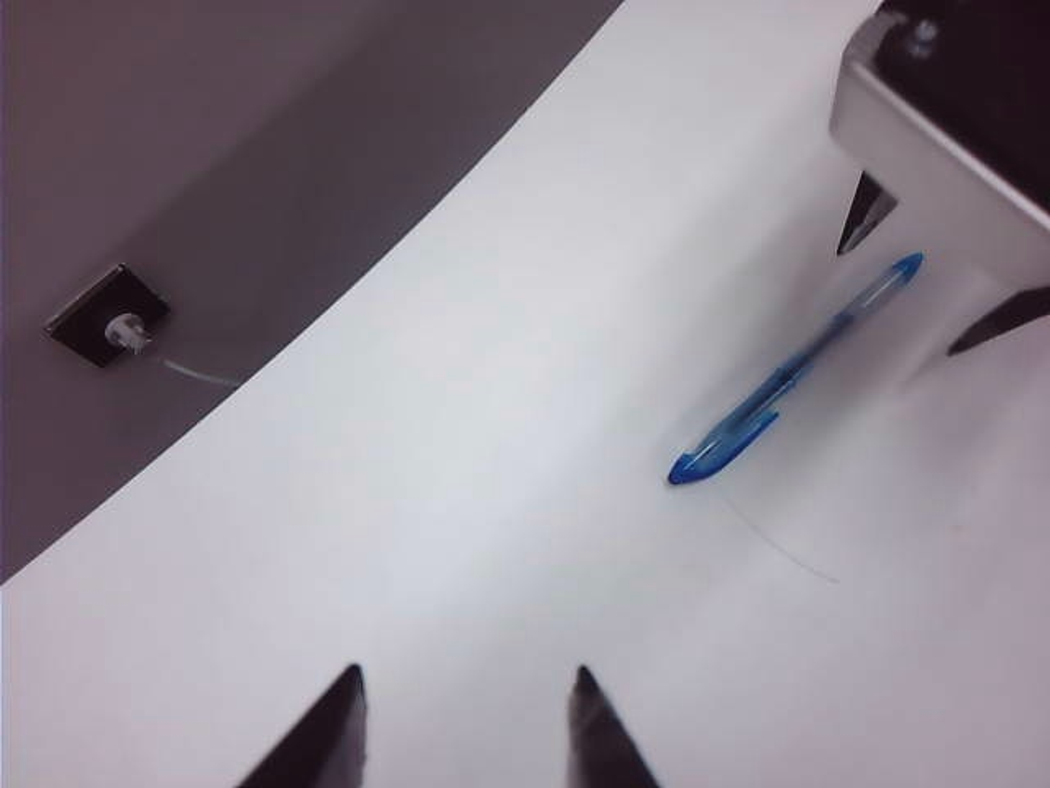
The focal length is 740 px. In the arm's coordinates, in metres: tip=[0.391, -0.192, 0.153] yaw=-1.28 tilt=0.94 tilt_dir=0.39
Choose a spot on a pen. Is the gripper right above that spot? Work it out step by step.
Pen: at (799, 370)
Spot straight below the gripper: (581, 721)
Error right in the picture ≈ 0.093 m
Error up in the picture ≈ 0.138 m
Picture right, in the arm's axes = (cos(yaw), sin(yaw)) = (cos(-1.28), sin(-1.28)) = (0.287, -0.958)
Picture up, in the arm's axes = (-sin(yaw), cos(yaw)) = (0.958, 0.287)
Move = error right × picture right + error up × picture up = 0.093 × (0.287, -0.958) + 0.138 × (0.958, 0.287) = (0.159, -0.049) m
Target = tip + move = (0.391, -0.192) + (0.159, -0.049) = (0.550, -0.241) m
Length of the move = √(0.159² + (-0.049)²) = 0.166 m
Lined up (within 0.02 m)? 0.166 ≥ 0.02, so no
